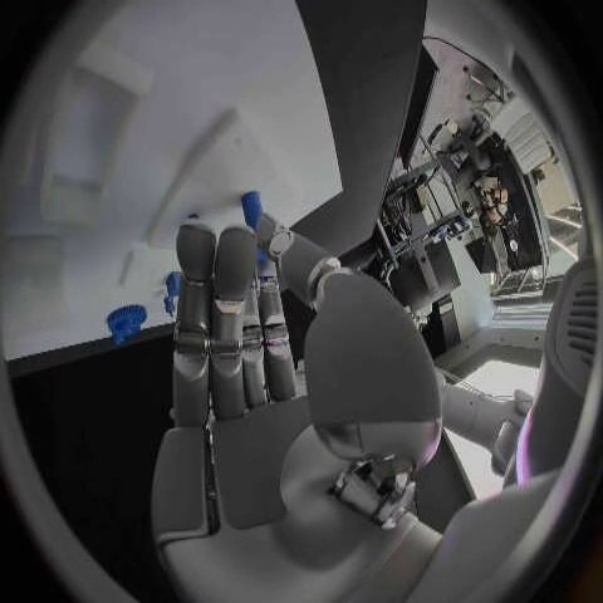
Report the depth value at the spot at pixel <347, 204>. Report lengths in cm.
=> 24.8 cm
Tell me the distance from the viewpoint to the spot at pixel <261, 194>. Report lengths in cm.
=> 14.1 cm
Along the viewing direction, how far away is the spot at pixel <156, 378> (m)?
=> 0.537 m
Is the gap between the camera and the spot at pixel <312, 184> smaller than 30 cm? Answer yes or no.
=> Yes
